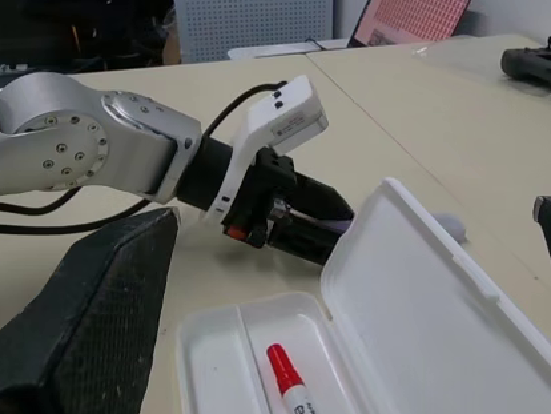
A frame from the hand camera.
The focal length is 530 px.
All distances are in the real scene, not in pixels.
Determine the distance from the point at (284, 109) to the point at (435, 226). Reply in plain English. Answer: Straight line: 4.8 in.
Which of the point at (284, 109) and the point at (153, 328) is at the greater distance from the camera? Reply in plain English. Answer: It would be the point at (284, 109).
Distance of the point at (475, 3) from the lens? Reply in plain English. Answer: Estimated at 38.0 in.
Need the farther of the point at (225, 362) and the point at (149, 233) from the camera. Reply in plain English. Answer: The point at (225, 362), by depth.
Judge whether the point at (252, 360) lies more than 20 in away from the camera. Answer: No
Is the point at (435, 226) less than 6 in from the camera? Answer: No
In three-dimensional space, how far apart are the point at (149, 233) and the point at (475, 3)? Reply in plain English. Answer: Just about 41.2 in.
